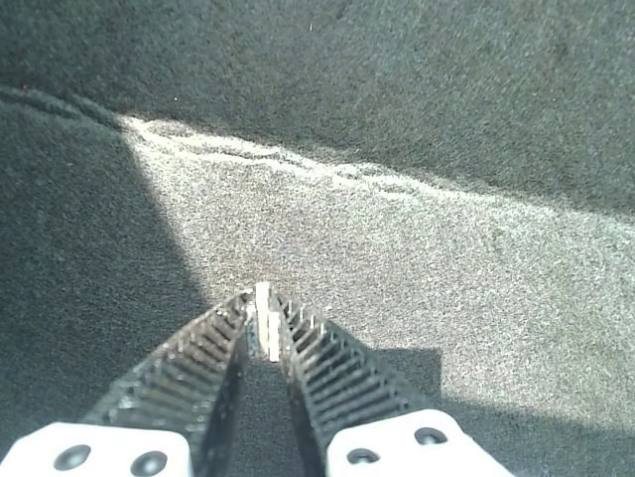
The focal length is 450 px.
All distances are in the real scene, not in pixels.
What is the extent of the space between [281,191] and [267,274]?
0.038m

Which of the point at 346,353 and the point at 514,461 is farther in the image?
the point at 514,461

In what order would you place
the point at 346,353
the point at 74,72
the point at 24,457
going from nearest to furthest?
1. the point at 24,457
2. the point at 346,353
3. the point at 74,72

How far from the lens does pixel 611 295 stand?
204 millimetres

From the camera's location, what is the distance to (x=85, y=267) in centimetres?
20.4

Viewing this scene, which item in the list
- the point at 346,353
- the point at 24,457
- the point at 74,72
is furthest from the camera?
the point at 74,72

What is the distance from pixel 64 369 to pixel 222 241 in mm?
99

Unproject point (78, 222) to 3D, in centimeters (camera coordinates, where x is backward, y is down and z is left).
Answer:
(-19.9, -0.4, 10.0)

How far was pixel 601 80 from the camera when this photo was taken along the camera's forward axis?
0.183 meters

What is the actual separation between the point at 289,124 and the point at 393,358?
0.383ft

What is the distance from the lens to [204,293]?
0.674 ft

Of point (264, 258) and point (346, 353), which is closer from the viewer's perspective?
point (346, 353)

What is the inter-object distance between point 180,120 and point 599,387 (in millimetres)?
227

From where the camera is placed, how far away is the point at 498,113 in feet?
0.612

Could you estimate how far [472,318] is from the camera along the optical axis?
207mm

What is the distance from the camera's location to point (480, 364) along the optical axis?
8.33 inches

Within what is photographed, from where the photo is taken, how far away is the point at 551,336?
0.208 m

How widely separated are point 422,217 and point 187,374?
0.426ft

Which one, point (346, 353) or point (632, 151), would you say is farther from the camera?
point (632, 151)

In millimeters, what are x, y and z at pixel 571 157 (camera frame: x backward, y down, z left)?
(-190, -31, -111)

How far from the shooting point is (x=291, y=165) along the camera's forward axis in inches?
7.57

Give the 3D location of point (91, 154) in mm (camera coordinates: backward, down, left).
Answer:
(-193, -33, 91)

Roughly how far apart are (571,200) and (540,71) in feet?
0.183
